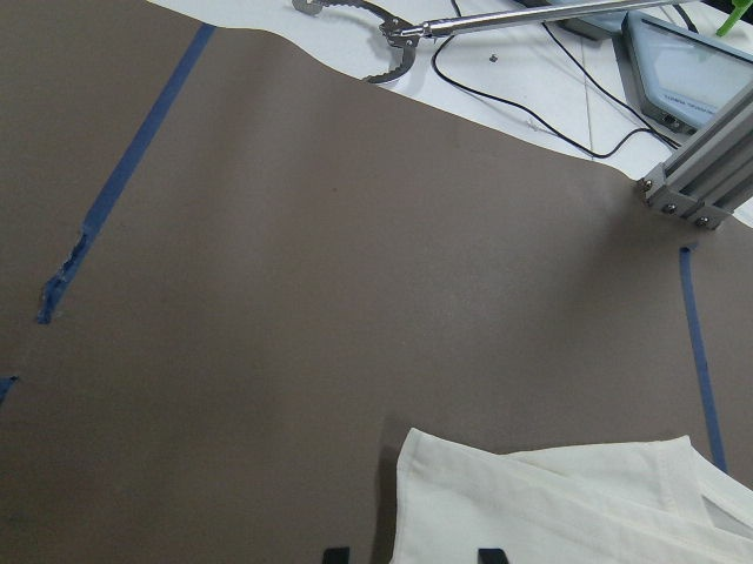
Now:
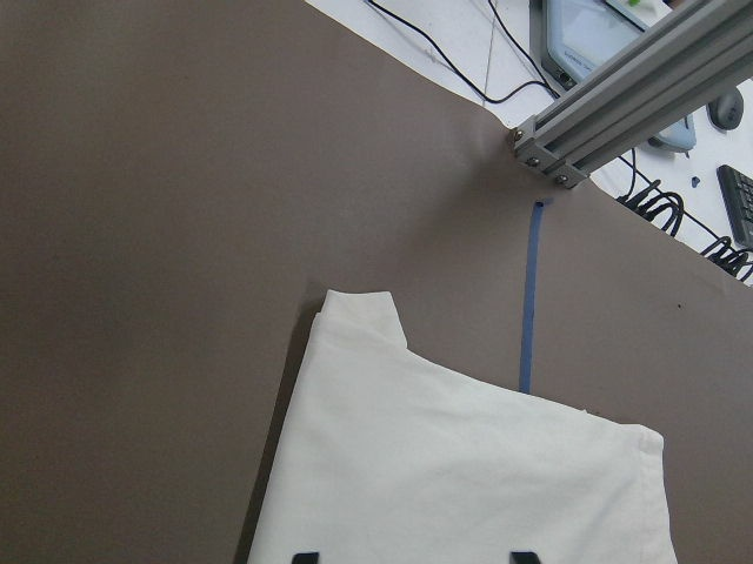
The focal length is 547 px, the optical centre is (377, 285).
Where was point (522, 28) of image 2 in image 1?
[615, 82]
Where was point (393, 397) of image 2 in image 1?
[580, 471]
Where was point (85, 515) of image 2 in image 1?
out of view
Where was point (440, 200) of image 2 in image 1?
[583, 262]
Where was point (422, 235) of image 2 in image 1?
[573, 299]
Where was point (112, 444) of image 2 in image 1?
[326, 542]
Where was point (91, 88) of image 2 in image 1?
[260, 214]
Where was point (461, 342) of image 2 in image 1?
[637, 404]
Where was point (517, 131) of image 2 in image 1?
[645, 181]
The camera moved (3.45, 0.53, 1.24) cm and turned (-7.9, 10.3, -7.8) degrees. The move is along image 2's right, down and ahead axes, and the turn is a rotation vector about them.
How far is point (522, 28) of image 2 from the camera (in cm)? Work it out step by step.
In image 1: (615, 82)
Lens distortion: small
Without the rotation = (615, 82) rotated by (7.9, -10.3, 7.8) degrees = (545, 36)
Shift in x = 545 - 522 = 23 px
Pixels from centre = 545 - 377 = 168 px
Depth = (focal length · move right - pixels from centre · move ahead) / shift = (547 · 3.45 - 168 · 1.24) / 23 = (1887.15 - 208.32) / 23 = 1678.83 / 23 = 73.0 cm
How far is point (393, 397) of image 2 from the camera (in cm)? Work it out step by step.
In image 1: (580, 471)
Lens distortion: small
Without the rotation = (580, 471) rotated by (7.9, -10.3, 7.8) degrees = (449, 401)
Shift in x = 449 - 393 = 56 px
Pixels from centre = 449 - 377 = 72 px
Depth = (focal length · move right - pixels from centre · move ahead) / shift = (547 · 3.45 - 72 · 1.24) / 56 = (1887.15 - 89.28) / 56 = 1797.87 / 56 = 32.1 cm
